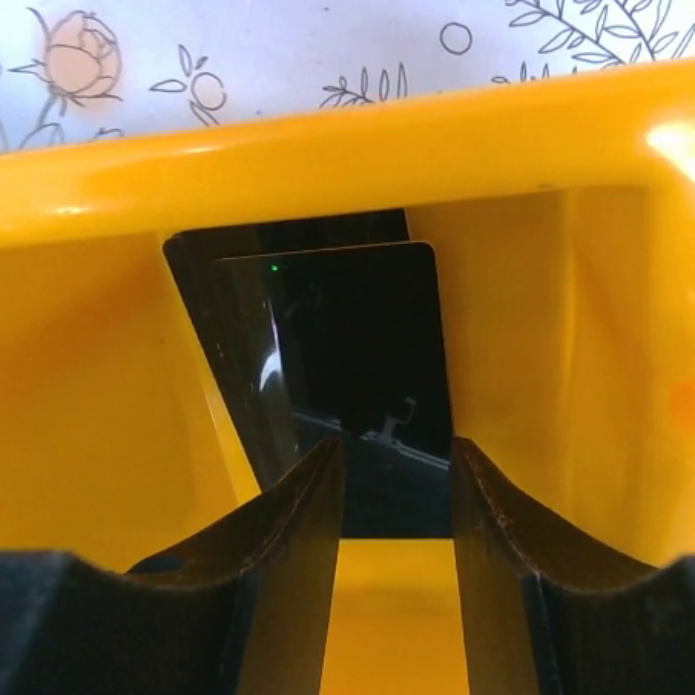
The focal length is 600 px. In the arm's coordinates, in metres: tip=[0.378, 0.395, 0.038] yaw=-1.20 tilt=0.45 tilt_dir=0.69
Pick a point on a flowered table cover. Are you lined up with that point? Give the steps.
Flowered table cover: at (54, 71)
Spot straight below the gripper: (402, 427)
Error right in the image ≈ -0.081 m
Error up in the image ≈ 0.085 m
Image right, in the arm's axes = (cos(yaw), sin(yaw)) = (cos(-1.20), sin(-1.20)) = (0.362, -0.932)
Image up, in the arm's axes = (-sin(yaw), cos(yaw)) = (0.932, 0.362)
Move = error right · image right + error up · image up = -0.081 · (0.362, -0.932) + 0.085 · (0.932, 0.362) = (0.050, 0.106) m
Goal = tip + move = (0.378, 0.395) + (0.050, 0.106) = (0.428, 0.501) m
Distance to move = √(0.050² + 0.106²) = 0.117 m
Lined up (within 0.02 m)? 0.117 ≥ 0.02, so no
